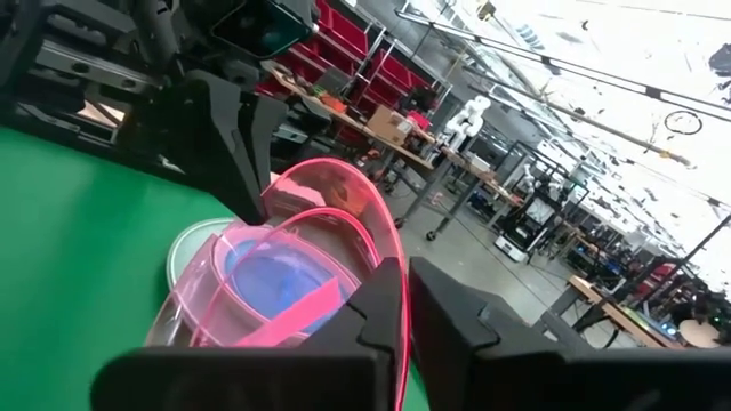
Work out which of point (492,22) and point (73,282) is closer to the camera.
a. point (73,282) b. point (492,22)
=> a
Work out which of point (594,154) and point (427,106) is closer to the camera.
a. point (427,106) b. point (594,154)
=> a
Work out which of point (420,379) and point (295,65) is closer to the camera.
a. point (295,65) b. point (420,379)
=> b
Report the depth value at point (713,40).
a. 553 centimetres b. 351 centimetres
=> b
Measure point (713,40) to point (295,65), straight line.
a. 613 centimetres b. 937 centimetres c. 263 centimetres d. 401 centimetres
=> d
